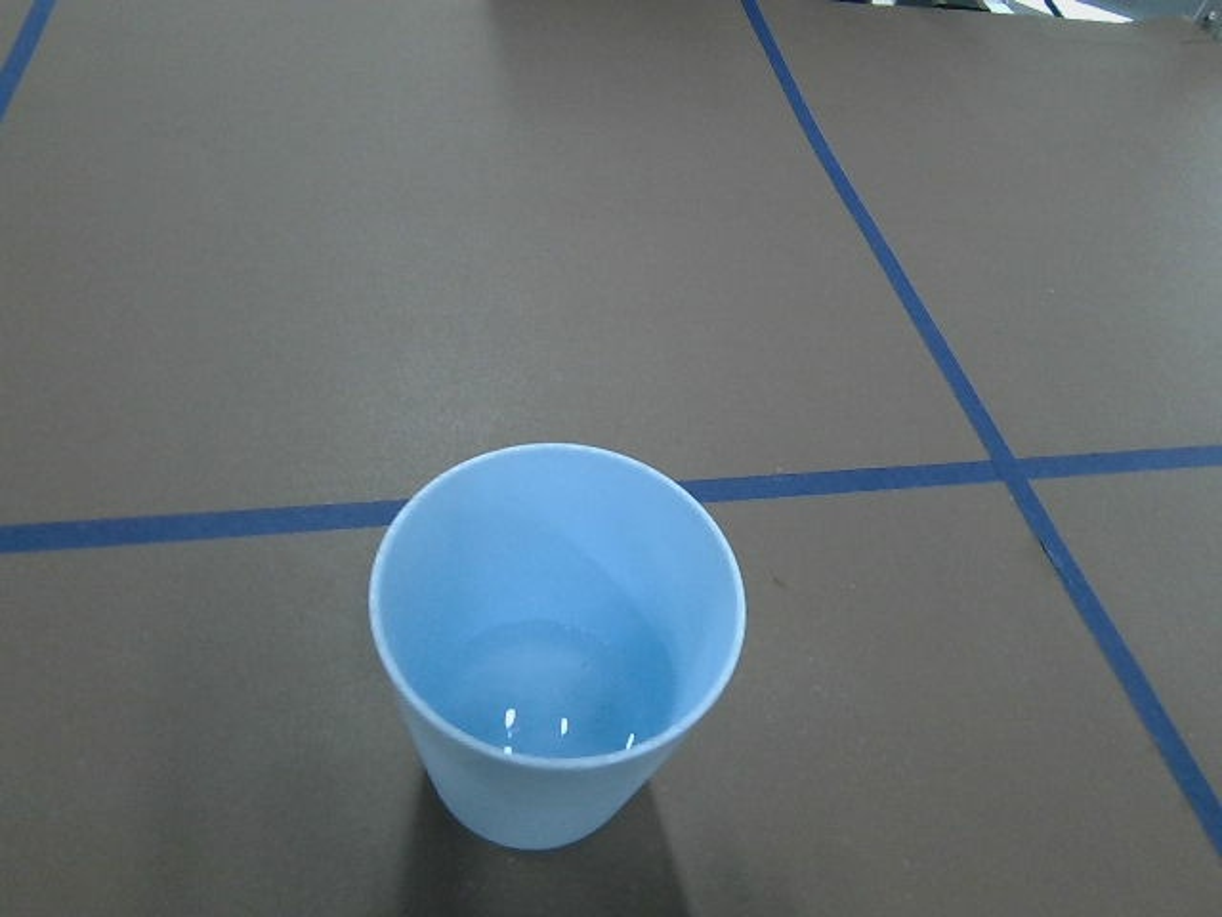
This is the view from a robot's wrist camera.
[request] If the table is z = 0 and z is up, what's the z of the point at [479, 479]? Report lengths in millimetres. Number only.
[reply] 77
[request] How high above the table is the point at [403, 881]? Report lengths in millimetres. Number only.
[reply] 0
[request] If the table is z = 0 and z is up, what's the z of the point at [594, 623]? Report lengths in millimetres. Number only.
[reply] 24
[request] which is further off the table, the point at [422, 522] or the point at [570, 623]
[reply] point at [422, 522]
